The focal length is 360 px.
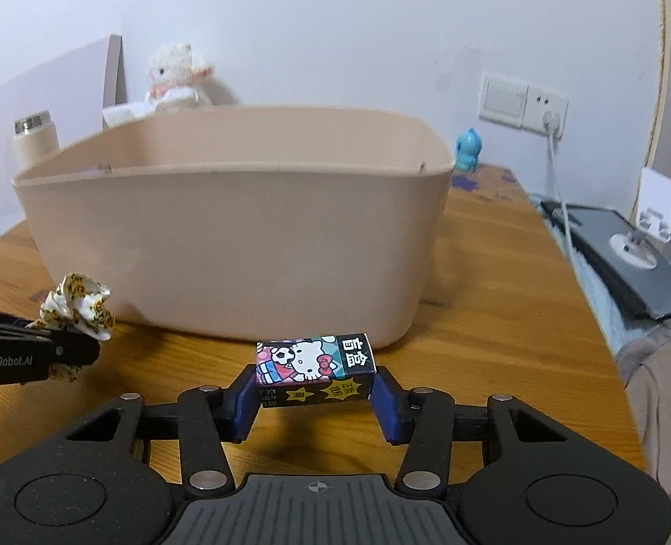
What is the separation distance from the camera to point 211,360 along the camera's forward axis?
0.211 metres

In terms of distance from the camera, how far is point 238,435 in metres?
0.091

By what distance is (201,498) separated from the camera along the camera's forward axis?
5.0cm

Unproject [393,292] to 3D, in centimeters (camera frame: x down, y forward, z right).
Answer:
(1.0, 18.4, 3.0)

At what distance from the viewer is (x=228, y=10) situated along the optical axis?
55.9 cm

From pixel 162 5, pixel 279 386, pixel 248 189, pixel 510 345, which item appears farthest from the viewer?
pixel 162 5

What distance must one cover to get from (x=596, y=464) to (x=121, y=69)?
0.978 metres

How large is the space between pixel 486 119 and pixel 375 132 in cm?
40.4

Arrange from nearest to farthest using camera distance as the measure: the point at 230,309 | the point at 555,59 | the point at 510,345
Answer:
the point at 230,309 < the point at 510,345 < the point at 555,59

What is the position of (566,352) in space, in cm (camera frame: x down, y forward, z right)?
(5.7, 22.6, 17.4)

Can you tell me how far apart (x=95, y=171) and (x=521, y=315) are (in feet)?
1.280

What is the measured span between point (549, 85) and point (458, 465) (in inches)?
26.32

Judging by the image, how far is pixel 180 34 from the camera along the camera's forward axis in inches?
23.52

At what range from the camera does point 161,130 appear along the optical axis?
326 millimetres

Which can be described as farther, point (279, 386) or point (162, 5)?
point (162, 5)

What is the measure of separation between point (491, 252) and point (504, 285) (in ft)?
0.185

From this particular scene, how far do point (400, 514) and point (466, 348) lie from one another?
0.656ft

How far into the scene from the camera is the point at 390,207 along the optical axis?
15.3 cm

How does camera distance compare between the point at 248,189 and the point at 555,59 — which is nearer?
the point at 248,189

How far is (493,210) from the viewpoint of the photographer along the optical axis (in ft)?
1.429

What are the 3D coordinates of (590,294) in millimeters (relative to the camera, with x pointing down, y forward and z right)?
(25, 414, 358)

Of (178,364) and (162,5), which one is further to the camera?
(162,5)

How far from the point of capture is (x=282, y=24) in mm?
566
